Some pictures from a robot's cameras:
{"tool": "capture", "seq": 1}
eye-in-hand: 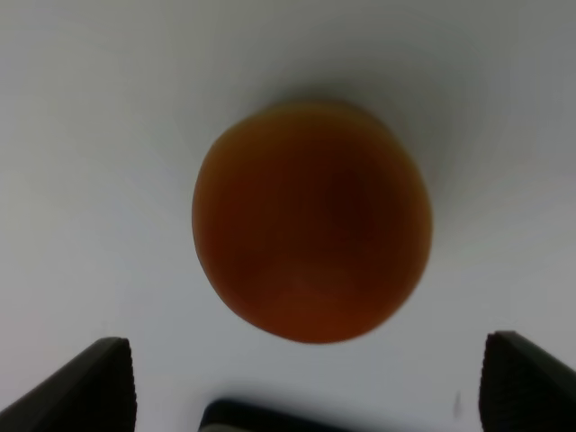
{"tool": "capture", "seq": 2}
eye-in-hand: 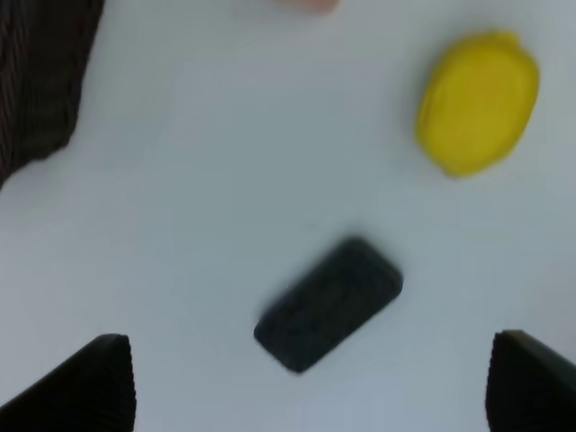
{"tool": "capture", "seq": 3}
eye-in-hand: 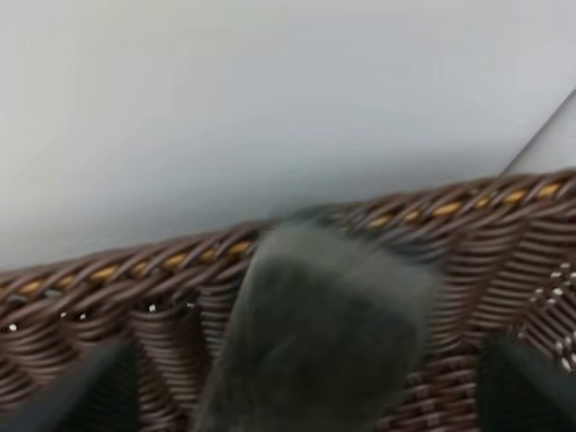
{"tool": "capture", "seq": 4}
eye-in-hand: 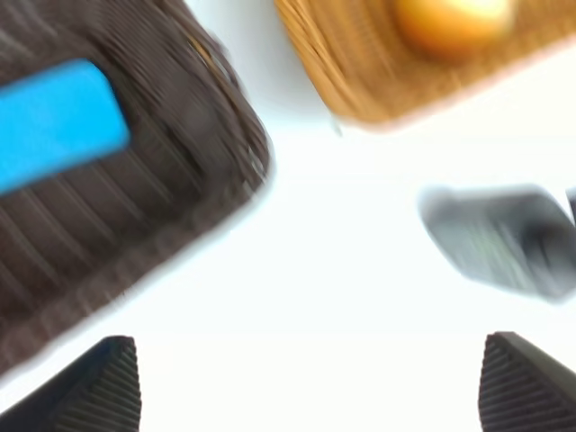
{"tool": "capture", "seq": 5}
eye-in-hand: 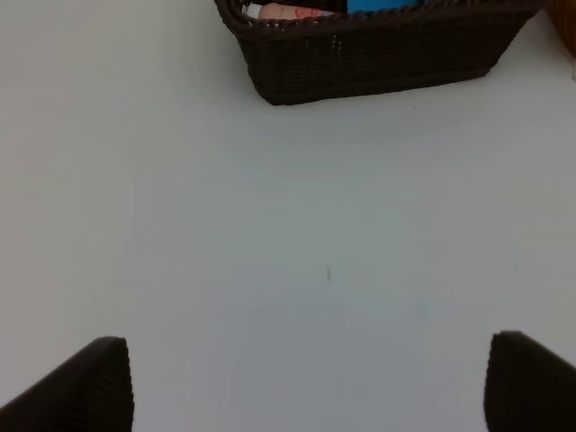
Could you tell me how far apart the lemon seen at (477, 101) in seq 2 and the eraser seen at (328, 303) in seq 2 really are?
16.7 centimeters

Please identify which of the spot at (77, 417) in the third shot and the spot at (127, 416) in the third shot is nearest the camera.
The spot at (77, 417) in the third shot

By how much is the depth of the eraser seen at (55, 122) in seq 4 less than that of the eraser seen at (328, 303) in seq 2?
8.3 centimeters

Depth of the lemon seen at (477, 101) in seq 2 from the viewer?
28.9 centimeters

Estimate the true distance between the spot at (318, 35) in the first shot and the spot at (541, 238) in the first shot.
9.1 centimeters

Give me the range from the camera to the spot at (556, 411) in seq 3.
9.0 centimeters

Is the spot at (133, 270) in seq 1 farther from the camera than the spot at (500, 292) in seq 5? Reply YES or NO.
NO

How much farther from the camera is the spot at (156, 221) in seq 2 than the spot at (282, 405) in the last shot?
11.8 centimeters

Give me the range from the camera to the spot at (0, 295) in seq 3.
20.6 centimeters

